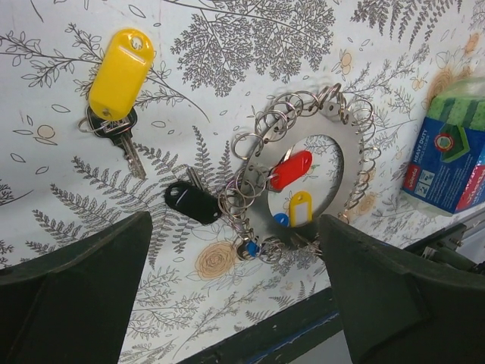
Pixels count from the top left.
If the jaws kept going straight ahead, would they pass within 4cm of the red key?
No.
Would you say the yellow tag at 125,66 is less than 4cm from the gripper's fingertips?
No.
if the hand moves 4cm straight ahead, does it still fall short of the red key
Yes.
